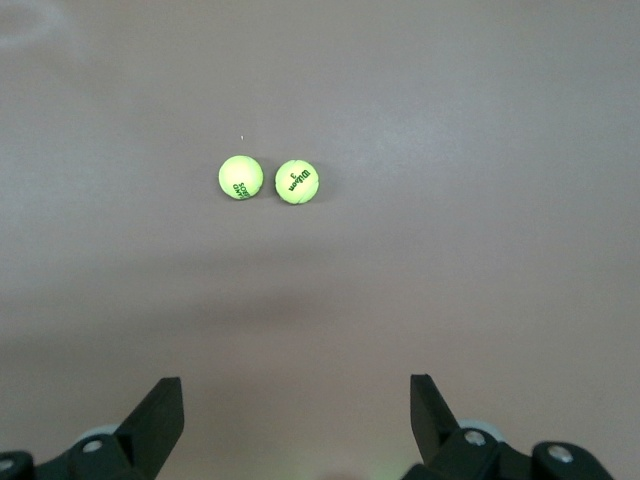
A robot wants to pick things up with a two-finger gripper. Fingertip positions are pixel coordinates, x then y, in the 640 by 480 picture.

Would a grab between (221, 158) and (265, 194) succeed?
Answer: Yes

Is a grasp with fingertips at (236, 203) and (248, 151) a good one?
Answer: Yes

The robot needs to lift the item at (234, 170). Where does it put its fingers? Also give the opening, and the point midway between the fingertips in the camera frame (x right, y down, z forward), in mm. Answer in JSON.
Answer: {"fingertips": [[241, 204], [243, 150]], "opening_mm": 85, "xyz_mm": [-127, -101, 613]}

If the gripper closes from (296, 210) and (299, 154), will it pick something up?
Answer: Yes

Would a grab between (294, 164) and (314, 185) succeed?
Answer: No

